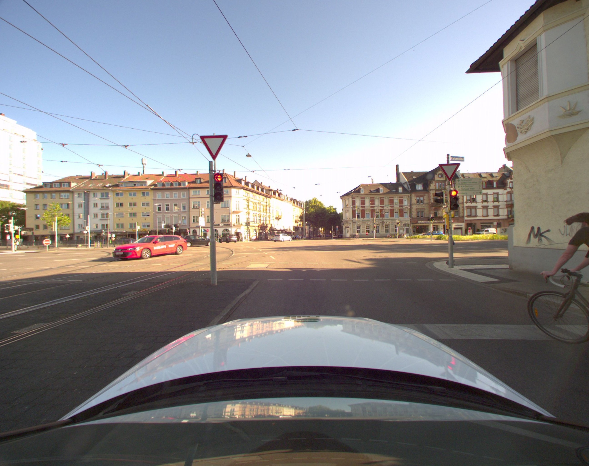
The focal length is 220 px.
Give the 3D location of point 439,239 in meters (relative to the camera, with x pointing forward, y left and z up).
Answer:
(30.57, -19.54, -1.04)

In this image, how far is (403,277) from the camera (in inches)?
292

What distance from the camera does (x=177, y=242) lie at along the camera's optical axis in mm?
16146

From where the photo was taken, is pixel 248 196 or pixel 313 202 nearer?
pixel 248 196

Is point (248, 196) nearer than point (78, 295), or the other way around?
point (78, 295)

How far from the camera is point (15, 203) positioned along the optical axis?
228 ft

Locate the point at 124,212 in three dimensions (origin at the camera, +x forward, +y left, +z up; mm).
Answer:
(58487, 46183, 5121)

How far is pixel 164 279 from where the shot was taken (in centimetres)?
712

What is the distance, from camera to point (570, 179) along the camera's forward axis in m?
5.94

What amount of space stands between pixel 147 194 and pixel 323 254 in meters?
66.3

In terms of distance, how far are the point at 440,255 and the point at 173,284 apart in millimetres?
14230

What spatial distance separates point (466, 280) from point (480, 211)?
65.6 metres

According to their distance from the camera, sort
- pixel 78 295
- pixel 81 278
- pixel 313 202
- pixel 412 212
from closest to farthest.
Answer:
pixel 78 295 → pixel 81 278 → pixel 412 212 → pixel 313 202

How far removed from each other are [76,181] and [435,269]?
291 ft

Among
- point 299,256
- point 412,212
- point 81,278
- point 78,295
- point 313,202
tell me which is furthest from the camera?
point 313,202

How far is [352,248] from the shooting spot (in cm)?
1981

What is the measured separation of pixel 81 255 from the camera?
18.4m

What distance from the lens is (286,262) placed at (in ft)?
36.2

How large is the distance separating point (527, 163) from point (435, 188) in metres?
57.5

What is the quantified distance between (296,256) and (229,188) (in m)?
49.7

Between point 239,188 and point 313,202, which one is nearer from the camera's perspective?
point 239,188

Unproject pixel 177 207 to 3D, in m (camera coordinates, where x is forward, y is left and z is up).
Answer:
(58.29, 32.12, 6.41)

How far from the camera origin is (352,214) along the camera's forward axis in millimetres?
57553
